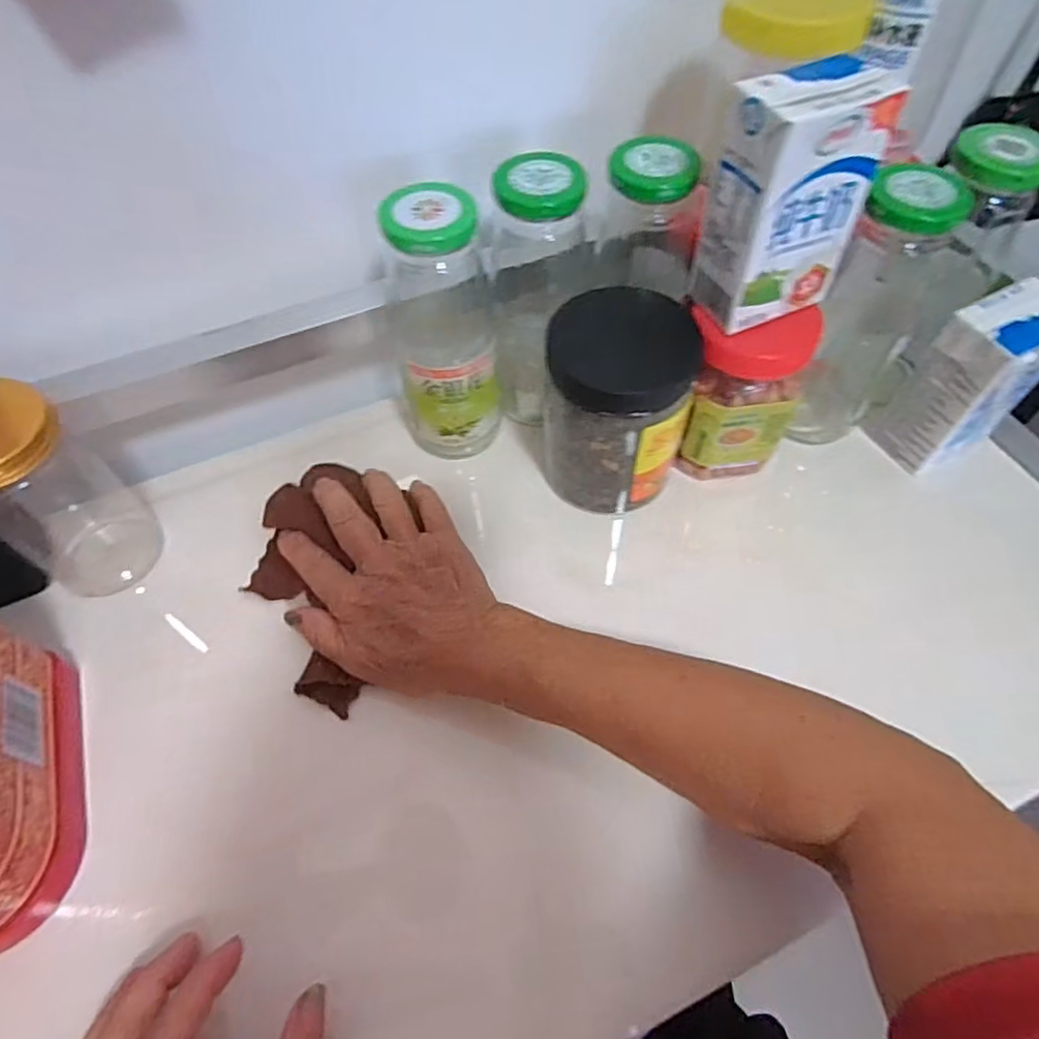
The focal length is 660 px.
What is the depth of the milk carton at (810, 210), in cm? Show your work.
Edge pixels: (839, 54), (734, 333)
Real span ~ 14.5 cm
Apparent span = sqrt((839 - 734)**2 + (333 - 54)**2) = 298 px
Depth = focal length * real span / apparent span = 660 * 14.5 / 298 = 32.1 cm
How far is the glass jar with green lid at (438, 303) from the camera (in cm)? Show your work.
Edge pixels: (420, 182), (459, 458)
Real span ~ 16.6 cm
Apparent span = sqrt((459 - 420)**2 + (458 - 182)**2) = 279 px
Depth = focal length * real span / apparent span = 660 * 16.6 / 279 = 39.3 cm
